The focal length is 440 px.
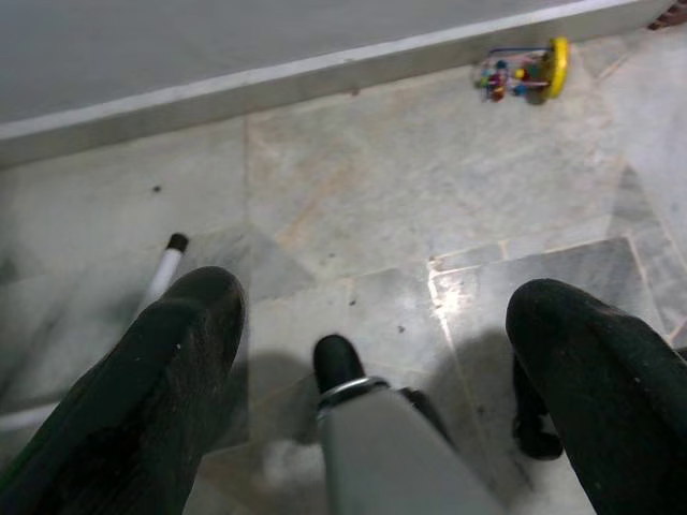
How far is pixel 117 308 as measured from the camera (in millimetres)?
653

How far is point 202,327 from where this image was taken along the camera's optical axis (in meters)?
0.075

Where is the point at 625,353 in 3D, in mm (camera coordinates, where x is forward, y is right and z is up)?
(67, 42, -15)

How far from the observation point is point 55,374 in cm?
63.8

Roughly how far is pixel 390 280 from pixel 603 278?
0.334 m

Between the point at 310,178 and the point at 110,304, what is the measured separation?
360 mm

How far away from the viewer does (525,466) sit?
0.638 m

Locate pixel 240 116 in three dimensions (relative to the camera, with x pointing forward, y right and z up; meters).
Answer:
(0.693, -0.173, 0.228)

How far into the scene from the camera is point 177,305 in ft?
0.249

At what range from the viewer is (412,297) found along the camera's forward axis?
667 mm

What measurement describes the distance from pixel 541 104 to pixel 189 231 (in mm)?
598

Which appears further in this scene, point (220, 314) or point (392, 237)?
point (392, 237)

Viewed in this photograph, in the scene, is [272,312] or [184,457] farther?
[272,312]

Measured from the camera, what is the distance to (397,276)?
0.670 meters

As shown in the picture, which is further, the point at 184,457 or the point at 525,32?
the point at 525,32

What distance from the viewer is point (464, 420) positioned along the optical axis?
0.646 meters

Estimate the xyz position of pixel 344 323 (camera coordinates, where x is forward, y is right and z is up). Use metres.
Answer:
(0.661, -0.008, -0.098)

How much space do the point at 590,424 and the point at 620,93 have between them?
0.813 meters

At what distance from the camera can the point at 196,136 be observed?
684 mm

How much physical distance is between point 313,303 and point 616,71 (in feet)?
2.050
